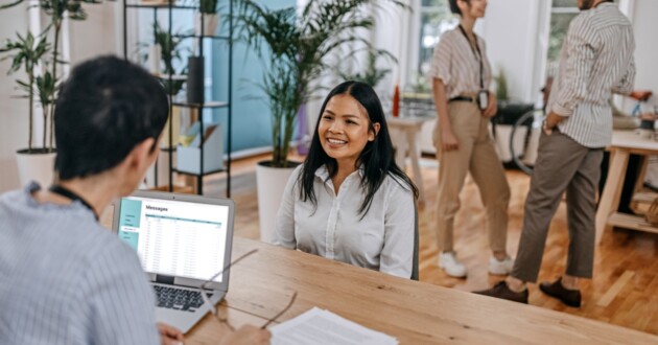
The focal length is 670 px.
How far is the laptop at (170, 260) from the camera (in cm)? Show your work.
Endpoints: (185, 194), (185, 334)
Physical size ~ 32.9 cm
Size in pixels = 334 - 194 = 140 px
Depth = focal length * physical size / size in pixels = 670 * 32.9 / 140 = 157.4 cm
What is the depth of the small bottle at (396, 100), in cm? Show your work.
Endpoints: (397, 84), (395, 117)
Physical size ~ 26.8 cm
Size in pixels = sqrt((397 - 395)**2 + (117 - 84)**2) = 33 px
Depth = focal length * physical size / size in pixels = 670 * 26.8 / 33 = 544.1 cm
